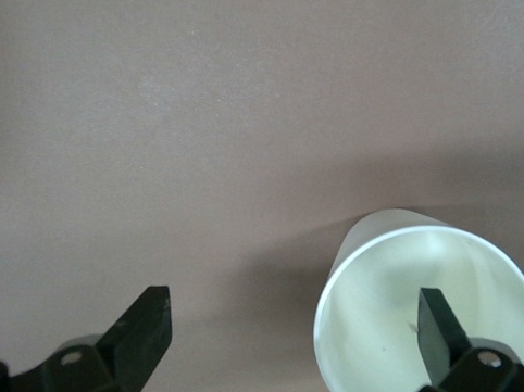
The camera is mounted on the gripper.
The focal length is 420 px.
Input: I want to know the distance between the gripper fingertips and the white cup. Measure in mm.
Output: approx. 77 millimetres
